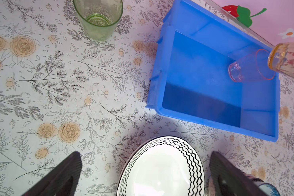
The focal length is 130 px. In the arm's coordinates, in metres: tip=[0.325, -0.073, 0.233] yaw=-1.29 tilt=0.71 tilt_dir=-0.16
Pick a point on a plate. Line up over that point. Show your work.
Plate: pixel (159, 172)
Going straight down, the gripper lands at: (110, 123)
Offset right in the image: about 0.117 m
Offset up in the image: about -0.108 m
Image right, in the arm's axes = (cos(yaw), sin(yaw)) = (cos(-1.29), sin(-1.29)) = (0.277, -0.961)
Image up, in the arm's axes = (-sin(yaw), cos(yaw)) = (0.961, 0.277)
Move = offset right * image right + offset up * image up = 0.117 * (0.277, -0.961) + (-0.108) * (0.961, 0.277) = (-0.071, -0.142) m
Target = tip + move = (0.325, -0.073) + (-0.071, -0.142) = (0.254, -0.215) m
Distance to move = sqrt((-0.071)^2 + (-0.142)^2) = 0.159 m
Lined up to begin with (within 0.02 m)? 0.159 >= 0.02, so no
